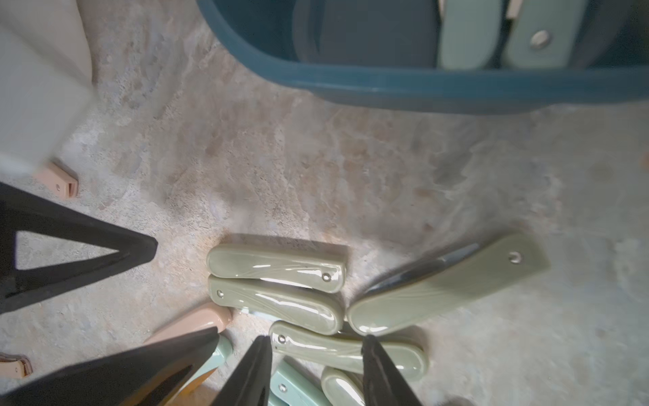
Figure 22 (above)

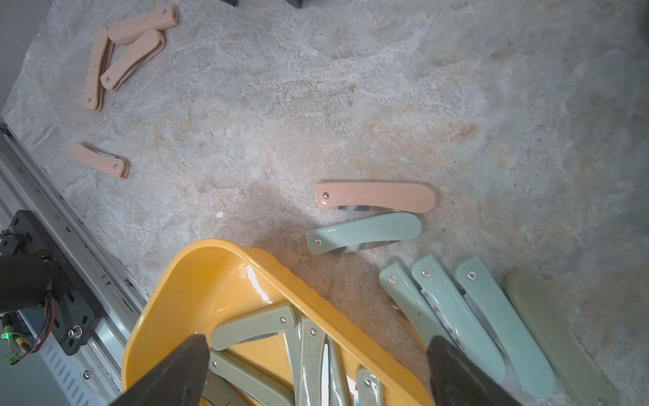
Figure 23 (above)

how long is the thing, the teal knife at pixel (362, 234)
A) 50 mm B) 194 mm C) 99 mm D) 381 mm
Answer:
C
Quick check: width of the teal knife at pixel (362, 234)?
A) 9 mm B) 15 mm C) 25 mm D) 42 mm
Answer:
C
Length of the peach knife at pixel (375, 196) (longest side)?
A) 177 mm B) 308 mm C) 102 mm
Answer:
C
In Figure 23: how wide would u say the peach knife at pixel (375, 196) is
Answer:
21 mm.
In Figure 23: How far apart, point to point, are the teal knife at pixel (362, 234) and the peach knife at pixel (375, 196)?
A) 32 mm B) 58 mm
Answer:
A
